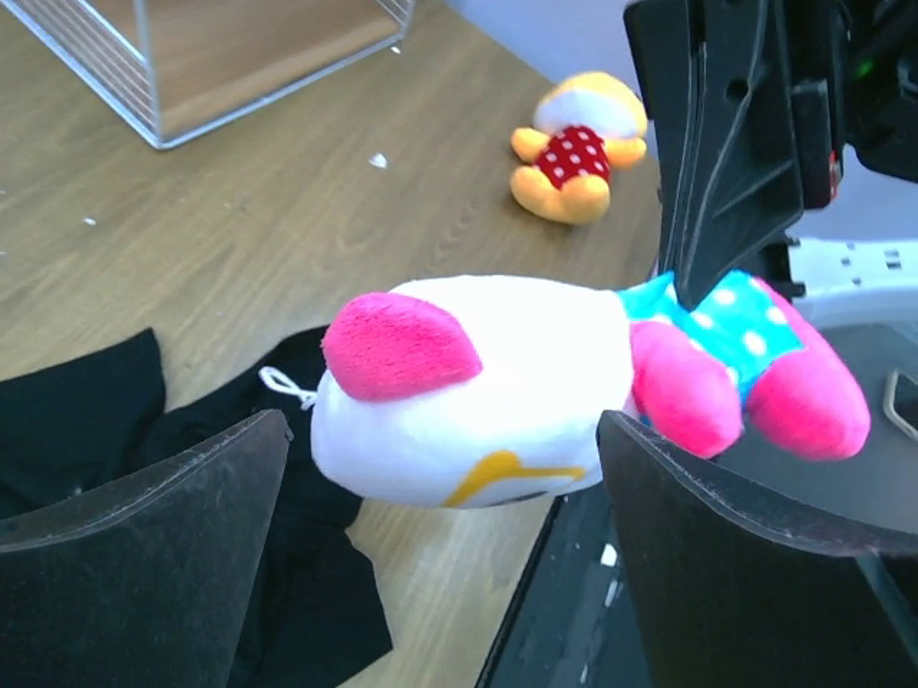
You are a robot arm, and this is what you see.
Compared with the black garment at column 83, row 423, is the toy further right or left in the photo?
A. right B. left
A
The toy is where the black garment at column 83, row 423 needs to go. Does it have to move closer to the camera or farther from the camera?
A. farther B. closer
B
